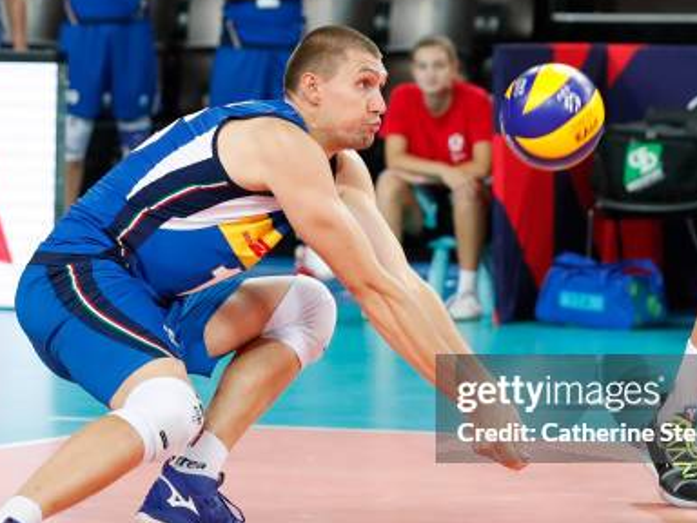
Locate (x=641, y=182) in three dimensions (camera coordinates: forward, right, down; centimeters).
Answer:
(1988, 145, -39)

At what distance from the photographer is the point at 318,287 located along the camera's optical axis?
10.1 m

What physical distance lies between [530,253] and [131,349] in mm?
11766

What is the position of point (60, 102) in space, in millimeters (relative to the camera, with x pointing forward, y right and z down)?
(20157, -1445, -798)

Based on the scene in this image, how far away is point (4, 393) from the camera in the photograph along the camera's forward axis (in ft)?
48.7

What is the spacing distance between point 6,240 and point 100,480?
11.5 m

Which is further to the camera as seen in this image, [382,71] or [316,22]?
[316,22]

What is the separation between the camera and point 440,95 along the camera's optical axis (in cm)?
2093

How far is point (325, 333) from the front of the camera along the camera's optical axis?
32.9 feet

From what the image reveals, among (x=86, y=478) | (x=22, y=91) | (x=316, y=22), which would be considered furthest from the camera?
(x=316, y=22)

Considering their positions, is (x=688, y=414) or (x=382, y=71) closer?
(x=382, y=71)

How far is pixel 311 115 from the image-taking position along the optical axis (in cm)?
932

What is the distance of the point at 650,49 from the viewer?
2070cm

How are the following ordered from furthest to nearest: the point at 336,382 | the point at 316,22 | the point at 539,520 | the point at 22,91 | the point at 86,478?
the point at 316,22, the point at 22,91, the point at 336,382, the point at 539,520, the point at 86,478

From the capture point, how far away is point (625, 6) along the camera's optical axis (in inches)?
1051

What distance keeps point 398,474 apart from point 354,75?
2.83 m

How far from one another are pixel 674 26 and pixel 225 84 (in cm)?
338

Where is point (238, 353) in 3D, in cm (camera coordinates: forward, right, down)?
(996, -27, 23)

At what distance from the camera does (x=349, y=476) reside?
1176 centimetres

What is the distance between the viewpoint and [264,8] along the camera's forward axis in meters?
23.6

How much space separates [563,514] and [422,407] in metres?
4.02

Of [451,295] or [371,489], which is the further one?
[451,295]

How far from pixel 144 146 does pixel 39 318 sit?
0.58 m
